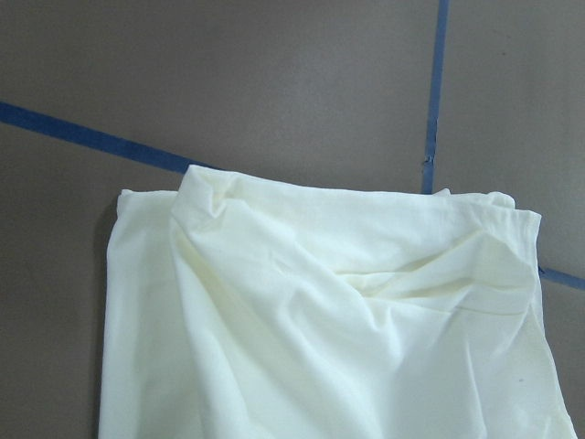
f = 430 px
Query: From the spot at pixel [223, 184], how far is the spot at pixel [38, 142] in cm? Number only.
Result: 9.1
Query: If I drew a straight line from the spot at pixel [501, 120] to the spot at pixel [504, 137], how long would it be in cm? Number only.
Result: 1.5
Query: how far the spot at pixel [166, 133] from the wrinkled cloth seen at [347, 320]
Give it in cm. Number only.
Result: 14.7
